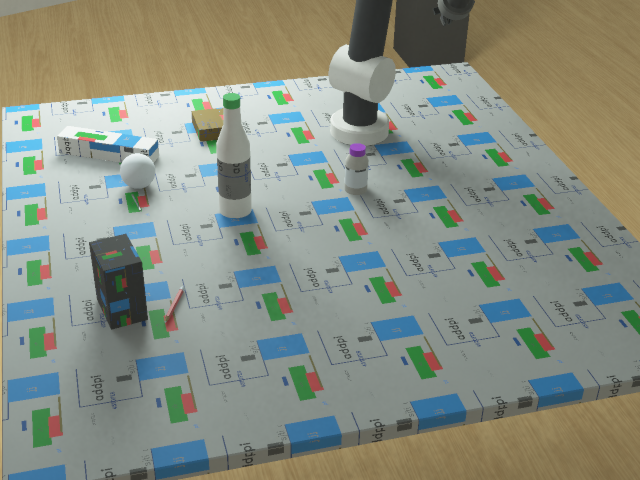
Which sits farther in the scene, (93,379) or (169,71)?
(169,71)

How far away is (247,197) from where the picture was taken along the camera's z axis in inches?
69.02

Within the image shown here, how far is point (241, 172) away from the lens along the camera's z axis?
1.714 metres

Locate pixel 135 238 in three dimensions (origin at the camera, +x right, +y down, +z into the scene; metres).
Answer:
(-0.327, -0.003, 1.703)

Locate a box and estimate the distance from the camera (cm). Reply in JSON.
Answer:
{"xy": [119, 281], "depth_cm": 145.3}

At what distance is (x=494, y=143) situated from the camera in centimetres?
202.1

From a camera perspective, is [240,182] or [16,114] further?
[16,114]

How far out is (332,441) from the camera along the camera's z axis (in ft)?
4.343

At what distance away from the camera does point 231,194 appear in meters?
1.735

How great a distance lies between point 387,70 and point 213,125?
1.241ft

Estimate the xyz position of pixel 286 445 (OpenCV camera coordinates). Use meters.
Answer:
(-0.045, 0.279, 1.304)

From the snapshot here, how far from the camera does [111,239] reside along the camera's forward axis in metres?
1.499

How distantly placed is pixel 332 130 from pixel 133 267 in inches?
27.54

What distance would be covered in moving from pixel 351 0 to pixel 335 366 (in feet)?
12.365

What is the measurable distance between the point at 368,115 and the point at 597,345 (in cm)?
73.2

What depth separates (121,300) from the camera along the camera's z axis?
1473 millimetres

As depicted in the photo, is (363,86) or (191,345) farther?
(363,86)

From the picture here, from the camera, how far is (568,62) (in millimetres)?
4334

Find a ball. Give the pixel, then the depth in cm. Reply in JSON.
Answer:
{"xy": [137, 171], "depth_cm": 179.9}
